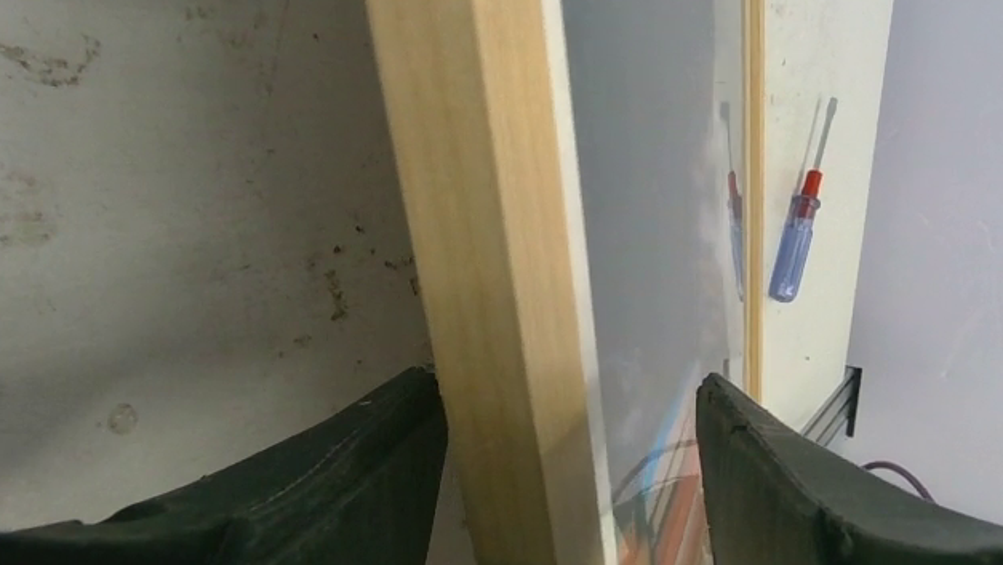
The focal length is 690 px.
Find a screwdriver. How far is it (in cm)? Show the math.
Position in the image: (794, 248)
Endpoints: (781, 301), (831, 98)
Span in pixels = √((831 − 781)² + (301 − 98)²) = 209 px
Physical span ≈ 16.9 cm
Depth = focal length × physical span / span in pixels = 690 × 16.9 / 209 = 55.8 cm
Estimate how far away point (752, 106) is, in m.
0.409
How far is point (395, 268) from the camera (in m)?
0.216
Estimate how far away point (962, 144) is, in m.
0.730
